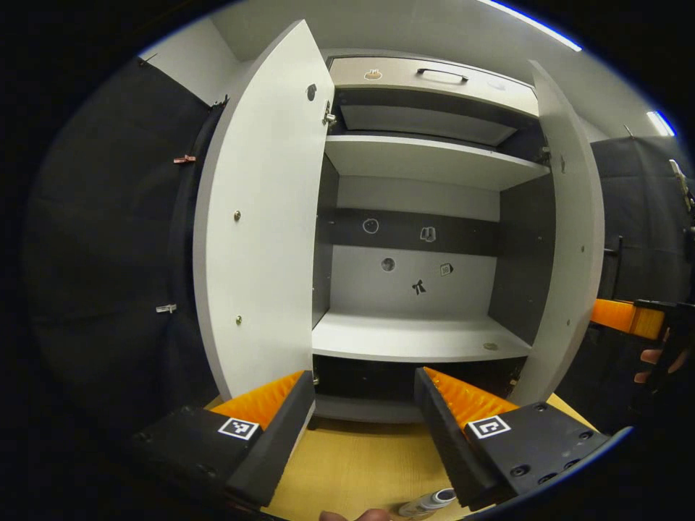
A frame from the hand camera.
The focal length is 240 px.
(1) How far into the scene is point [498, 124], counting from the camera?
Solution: About 16.1 in
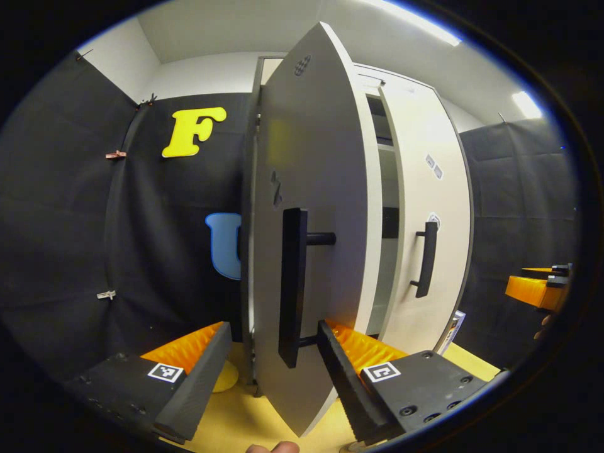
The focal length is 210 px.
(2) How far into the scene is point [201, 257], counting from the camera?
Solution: About 30.2 in
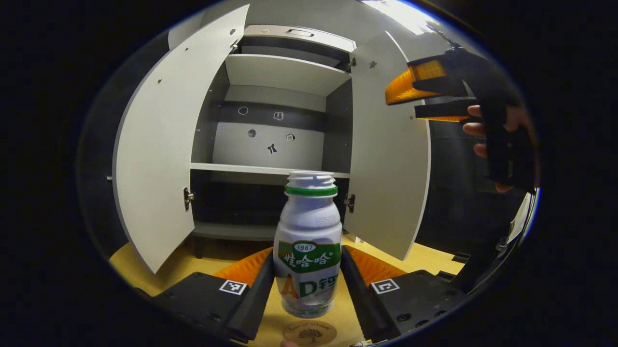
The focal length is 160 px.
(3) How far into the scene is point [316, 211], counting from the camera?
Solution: About 3.9 in
